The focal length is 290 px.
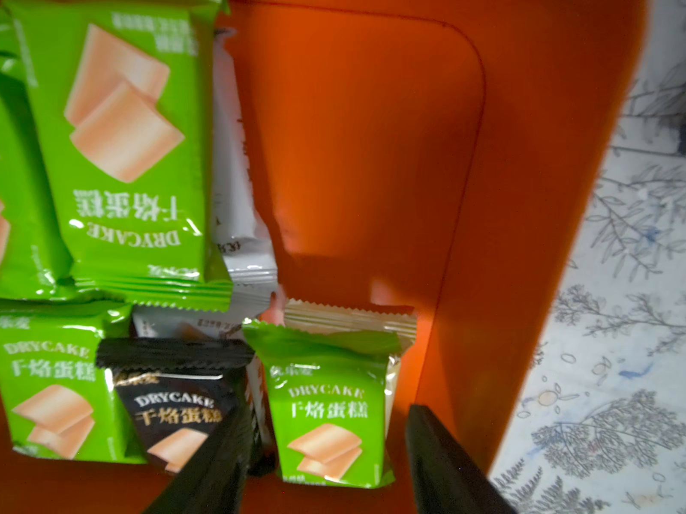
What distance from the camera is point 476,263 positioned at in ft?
0.317

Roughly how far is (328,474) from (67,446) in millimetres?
105

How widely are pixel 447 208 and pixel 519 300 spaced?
49 millimetres

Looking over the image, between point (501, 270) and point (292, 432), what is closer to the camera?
point (501, 270)

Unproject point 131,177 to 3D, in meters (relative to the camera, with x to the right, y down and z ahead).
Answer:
(-0.058, -0.020, 0.076)

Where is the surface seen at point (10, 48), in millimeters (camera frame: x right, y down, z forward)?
(-84, -49, 68)

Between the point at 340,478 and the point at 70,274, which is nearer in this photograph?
the point at 70,274

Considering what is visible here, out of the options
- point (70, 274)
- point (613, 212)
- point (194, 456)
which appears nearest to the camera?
point (194, 456)

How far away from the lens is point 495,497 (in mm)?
62

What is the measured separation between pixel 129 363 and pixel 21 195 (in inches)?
2.20

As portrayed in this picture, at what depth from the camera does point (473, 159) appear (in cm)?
10.6

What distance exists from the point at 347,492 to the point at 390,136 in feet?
0.474

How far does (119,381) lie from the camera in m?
0.093

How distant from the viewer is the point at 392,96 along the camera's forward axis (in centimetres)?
10.0

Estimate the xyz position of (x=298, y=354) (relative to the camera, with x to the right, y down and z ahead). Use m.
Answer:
(-0.016, 0.032, 0.099)

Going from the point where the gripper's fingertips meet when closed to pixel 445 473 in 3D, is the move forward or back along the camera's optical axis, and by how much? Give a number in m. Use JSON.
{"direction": "back", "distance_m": 0.026}

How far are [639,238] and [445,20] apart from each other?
0.359 ft

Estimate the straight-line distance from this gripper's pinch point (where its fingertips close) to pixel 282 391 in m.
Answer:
0.021

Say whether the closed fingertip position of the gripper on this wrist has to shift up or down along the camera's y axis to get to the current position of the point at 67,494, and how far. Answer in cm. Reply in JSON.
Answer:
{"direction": "down", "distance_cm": 3.8}

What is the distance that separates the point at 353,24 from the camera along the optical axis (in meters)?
0.093

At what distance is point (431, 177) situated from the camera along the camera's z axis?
109mm

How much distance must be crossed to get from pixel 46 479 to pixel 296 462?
0.100m

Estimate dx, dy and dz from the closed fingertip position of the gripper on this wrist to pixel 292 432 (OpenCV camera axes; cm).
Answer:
(-1.5, 1.3, 1.6)

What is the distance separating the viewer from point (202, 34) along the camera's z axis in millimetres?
69

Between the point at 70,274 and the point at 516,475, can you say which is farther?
the point at 516,475

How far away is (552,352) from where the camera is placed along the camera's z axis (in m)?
0.138

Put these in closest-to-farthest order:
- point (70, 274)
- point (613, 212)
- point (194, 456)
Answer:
point (194, 456)
point (70, 274)
point (613, 212)
